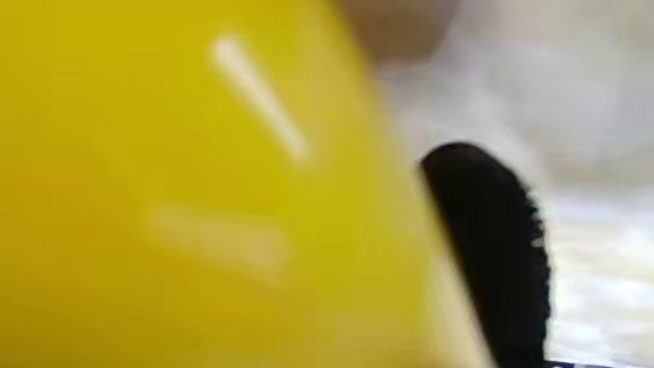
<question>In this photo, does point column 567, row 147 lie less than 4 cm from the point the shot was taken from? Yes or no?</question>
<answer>no</answer>
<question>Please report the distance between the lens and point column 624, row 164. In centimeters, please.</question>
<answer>11.3 cm</answer>
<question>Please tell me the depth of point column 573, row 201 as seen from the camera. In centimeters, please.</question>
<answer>13.2 cm</answer>
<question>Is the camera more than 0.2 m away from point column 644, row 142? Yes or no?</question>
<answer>no</answer>
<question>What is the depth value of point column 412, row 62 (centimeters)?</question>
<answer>9.3 cm</answer>
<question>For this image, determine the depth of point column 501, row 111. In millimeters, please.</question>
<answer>100 mm</answer>
